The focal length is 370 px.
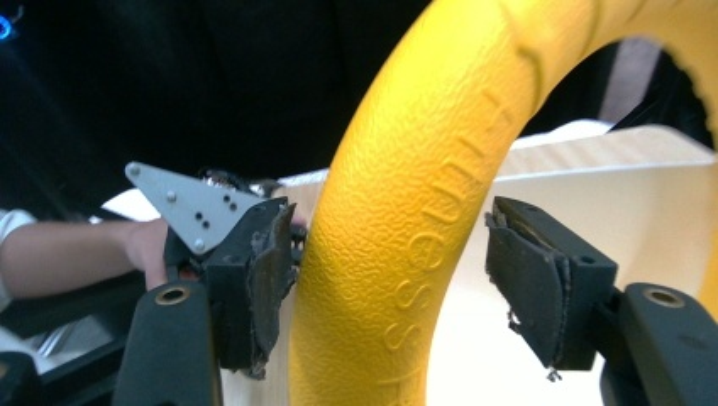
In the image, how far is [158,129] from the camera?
1.207m

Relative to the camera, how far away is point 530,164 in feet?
1.554

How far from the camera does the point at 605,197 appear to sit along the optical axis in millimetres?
226

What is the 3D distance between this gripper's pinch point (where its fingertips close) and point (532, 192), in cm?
15.4

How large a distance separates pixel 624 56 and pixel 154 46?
147.0cm

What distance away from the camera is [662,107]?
1.149 meters

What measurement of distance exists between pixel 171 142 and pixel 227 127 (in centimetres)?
21.1

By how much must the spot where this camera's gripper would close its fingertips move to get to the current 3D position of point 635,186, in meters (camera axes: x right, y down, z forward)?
(0.159, -0.016, 0.108)

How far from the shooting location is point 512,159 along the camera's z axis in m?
0.489

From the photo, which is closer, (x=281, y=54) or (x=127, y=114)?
(x=281, y=54)

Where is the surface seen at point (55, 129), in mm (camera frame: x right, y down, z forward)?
(-990, -239, 1192)

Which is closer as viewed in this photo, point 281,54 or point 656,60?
point 281,54

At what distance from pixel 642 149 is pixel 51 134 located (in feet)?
5.097

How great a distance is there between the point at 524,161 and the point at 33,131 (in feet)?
4.679

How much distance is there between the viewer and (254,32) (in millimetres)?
1036

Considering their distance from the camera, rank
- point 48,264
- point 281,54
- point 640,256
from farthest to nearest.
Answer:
point 281,54, point 48,264, point 640,256

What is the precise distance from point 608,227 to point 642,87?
1336 mm

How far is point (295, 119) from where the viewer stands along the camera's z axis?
1215 millimetres

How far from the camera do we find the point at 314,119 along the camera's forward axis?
122.6 cm

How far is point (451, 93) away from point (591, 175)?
0.182 meters

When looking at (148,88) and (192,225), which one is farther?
(148,88)

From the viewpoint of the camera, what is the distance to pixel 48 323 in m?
0.412

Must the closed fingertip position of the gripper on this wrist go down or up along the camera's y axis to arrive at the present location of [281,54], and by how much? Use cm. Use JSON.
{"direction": "up", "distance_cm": 44.3}

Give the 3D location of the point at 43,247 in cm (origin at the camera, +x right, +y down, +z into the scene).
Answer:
(-33.1, 4.8, 38.4)

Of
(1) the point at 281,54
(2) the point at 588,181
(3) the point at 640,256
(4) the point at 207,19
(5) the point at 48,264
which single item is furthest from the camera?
(1) the point at 281,54

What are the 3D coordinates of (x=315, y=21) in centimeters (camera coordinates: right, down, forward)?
(-12.2, -52.0, 105.0)

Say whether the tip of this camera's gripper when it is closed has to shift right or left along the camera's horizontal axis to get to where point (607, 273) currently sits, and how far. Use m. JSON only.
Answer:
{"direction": "right", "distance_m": 0.040}
